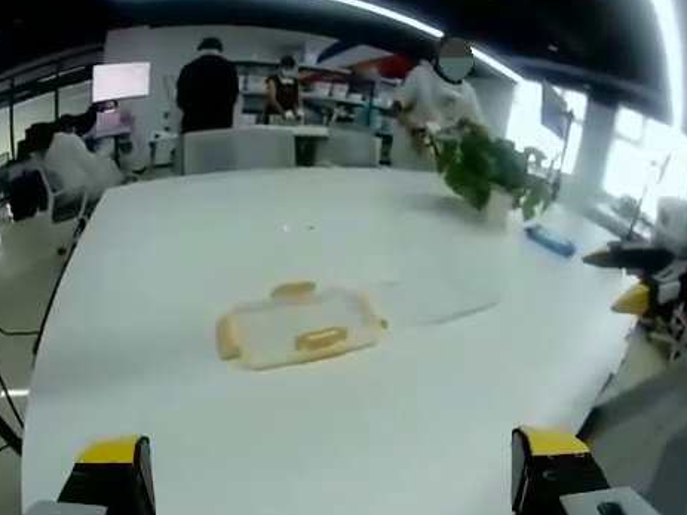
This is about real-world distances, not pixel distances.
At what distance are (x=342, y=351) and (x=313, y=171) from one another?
0.959m

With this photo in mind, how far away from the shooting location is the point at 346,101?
504.8 centimetres

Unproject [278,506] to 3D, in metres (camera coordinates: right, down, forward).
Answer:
(-0.048, 0.187, 0.179)

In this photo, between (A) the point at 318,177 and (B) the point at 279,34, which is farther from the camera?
(B) the point at 279,34

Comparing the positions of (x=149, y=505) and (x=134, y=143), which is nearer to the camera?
(x=149, y=505)

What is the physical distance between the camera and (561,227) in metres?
1.118

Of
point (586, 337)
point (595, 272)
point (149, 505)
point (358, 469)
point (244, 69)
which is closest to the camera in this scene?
point (149, 505)

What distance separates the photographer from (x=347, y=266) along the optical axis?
531 millimetres

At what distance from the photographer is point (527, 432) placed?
91 millimetres

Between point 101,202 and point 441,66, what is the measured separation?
179.7 centimetres

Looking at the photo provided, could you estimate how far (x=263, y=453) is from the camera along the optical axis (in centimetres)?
22.1

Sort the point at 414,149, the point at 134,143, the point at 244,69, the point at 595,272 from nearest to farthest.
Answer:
1. the point at 595,272
2. the point at 414,149
3. the point at 134,143
4. the point at 244,69

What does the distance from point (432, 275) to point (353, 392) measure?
1.010 feet

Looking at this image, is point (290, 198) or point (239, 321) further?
point (290, 198)

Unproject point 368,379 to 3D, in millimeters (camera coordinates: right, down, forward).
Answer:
(28, 128, 316)

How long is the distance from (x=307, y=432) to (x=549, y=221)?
1336 millimetres

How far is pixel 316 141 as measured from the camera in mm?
3244

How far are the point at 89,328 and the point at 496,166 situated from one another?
96.4 centimetres

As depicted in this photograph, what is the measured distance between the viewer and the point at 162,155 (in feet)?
8.097

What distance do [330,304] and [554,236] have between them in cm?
81.6

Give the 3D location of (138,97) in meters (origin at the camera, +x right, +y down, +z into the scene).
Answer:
(-1.874, -1.569, 2.206)

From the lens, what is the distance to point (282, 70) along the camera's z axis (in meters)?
4.002

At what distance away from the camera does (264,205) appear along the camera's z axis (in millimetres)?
766
